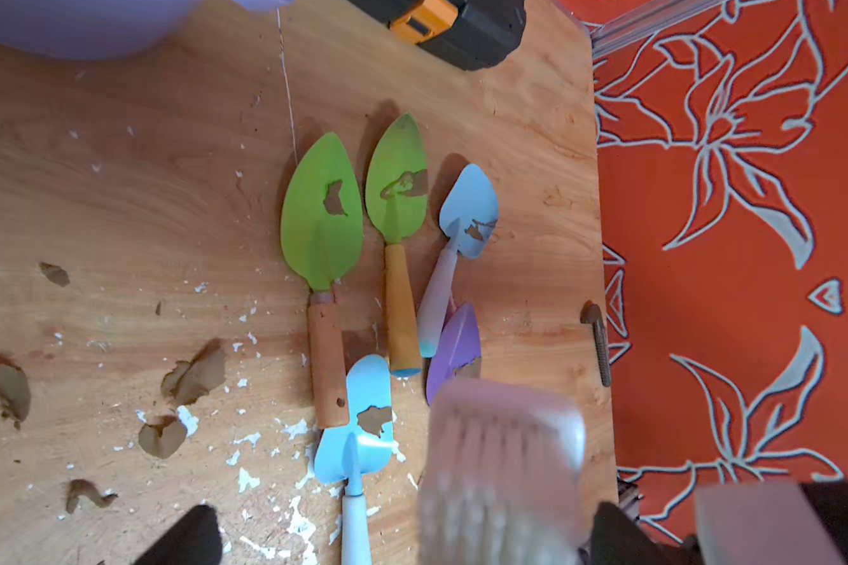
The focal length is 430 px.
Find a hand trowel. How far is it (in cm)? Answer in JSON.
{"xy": [321, 210], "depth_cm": 32.0}
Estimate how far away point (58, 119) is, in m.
0.22
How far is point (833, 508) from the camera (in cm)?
9.5
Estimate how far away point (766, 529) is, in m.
0.10
